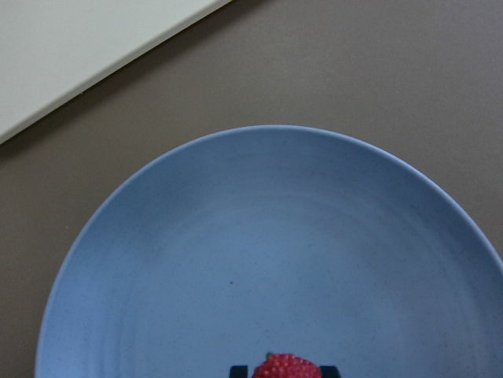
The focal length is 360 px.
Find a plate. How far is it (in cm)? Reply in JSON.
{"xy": [276, 235], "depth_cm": 20.1}
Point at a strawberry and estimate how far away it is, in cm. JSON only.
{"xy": [287, 367], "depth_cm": 13.9}
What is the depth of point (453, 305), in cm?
17.4
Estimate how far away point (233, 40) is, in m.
0.24
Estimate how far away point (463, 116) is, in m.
0.20
